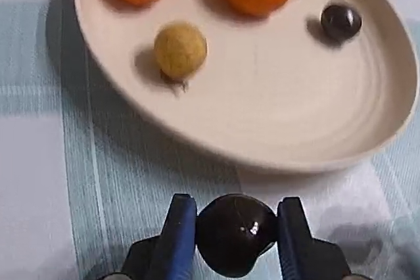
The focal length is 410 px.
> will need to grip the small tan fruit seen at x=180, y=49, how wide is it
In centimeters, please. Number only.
2.7
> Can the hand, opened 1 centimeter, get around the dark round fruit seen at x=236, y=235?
No.
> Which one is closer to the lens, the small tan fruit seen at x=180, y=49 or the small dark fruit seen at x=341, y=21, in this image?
small tan fruit
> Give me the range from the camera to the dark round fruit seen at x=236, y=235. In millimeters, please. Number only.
123
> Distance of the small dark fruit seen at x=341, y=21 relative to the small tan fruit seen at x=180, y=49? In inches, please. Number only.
4.6
